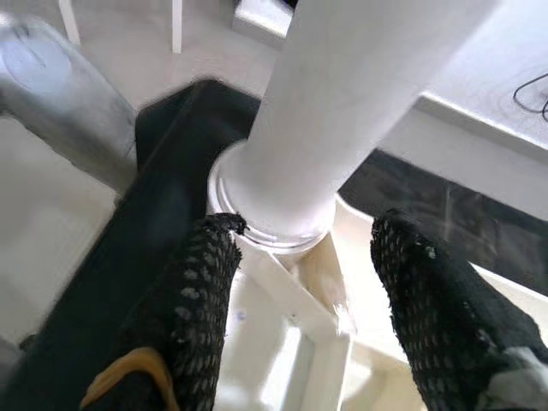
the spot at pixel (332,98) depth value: 104mm
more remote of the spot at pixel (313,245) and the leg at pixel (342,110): The spot at pixel (313,245)
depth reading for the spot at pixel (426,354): 67mm
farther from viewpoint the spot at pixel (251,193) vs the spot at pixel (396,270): The spot at pixel (251,193)
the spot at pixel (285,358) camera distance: 176mm
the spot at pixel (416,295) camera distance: 73mm
